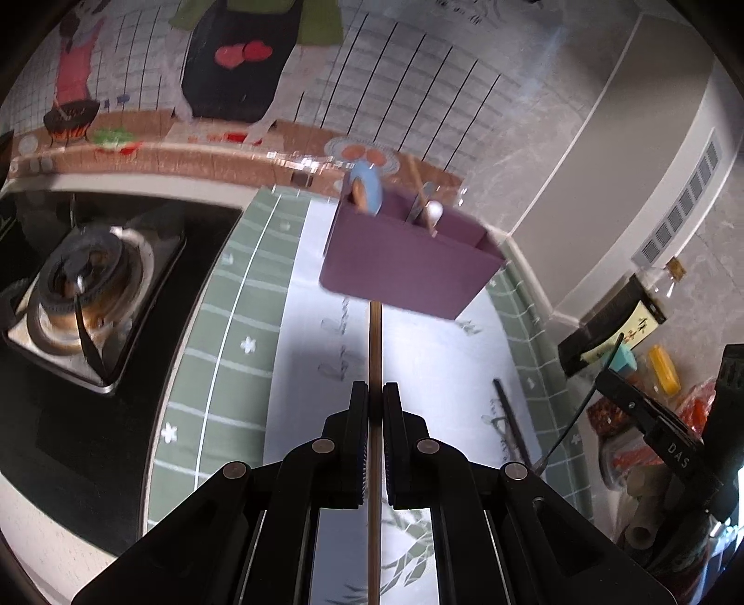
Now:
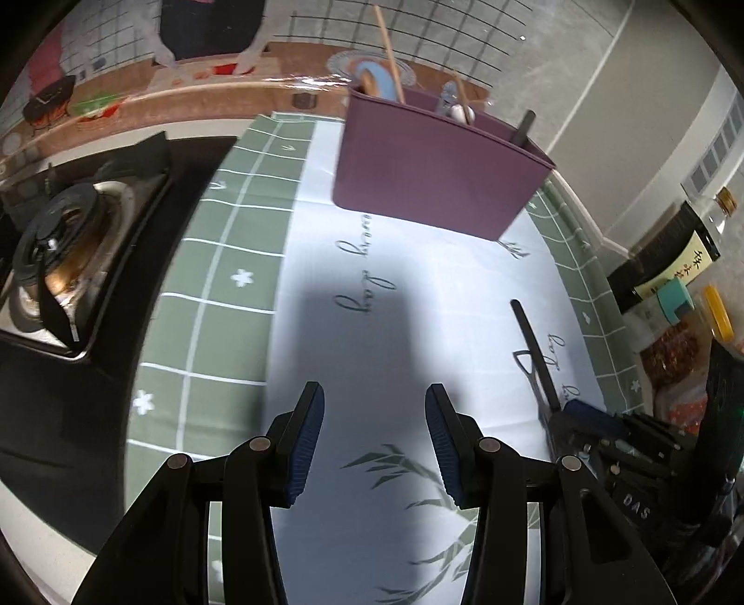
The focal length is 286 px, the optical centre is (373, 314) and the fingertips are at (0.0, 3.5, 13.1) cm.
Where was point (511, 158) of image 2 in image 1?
[466, 260]
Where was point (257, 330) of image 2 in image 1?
[259, 387]
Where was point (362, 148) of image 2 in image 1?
[346, 248]
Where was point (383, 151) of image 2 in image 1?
[363, 252]
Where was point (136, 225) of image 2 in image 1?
[157, 283]
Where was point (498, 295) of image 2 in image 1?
[450, 367]
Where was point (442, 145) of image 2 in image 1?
[411, 251]
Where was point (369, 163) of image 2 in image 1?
[351, 260]
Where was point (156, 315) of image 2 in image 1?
[178, 367]
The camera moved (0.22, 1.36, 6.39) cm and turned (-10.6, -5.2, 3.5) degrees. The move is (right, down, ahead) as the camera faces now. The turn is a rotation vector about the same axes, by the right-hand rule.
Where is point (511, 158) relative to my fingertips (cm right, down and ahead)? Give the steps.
Same point in image 1: (466, 260)
Lens distortion: too large to triangulate
Depth by eye ≈ 18.7 cm
Right of the camera ≈ 11.2 cm
Down from the camera ≈ -12.7 cm
From the fingertips = (right, down, depth) − fingertips = (11.2, -12.7, 18.7) − (0.0, 3.5, 13.1) = (11.2, -16.2, 5.6) cm
Would the fingertips close on that exact spot? no
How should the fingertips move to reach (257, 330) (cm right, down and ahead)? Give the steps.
Same point in image 1: (259, 387)
Lens distortion: too large to triangulate
Depth by eye ≈ 16.8 cm
Right of the camera ≈ -7.2 cm
Down from the camera ≈ 1.0 cm
From the fingertips = (right, down, depth) − fingertips = (-7.2, 1.0, 16.8) − (0.0, 3.5, 13.1) = (-7.2, -2.5, 3.7) cm
Would the fingertips close on that exact spot? no
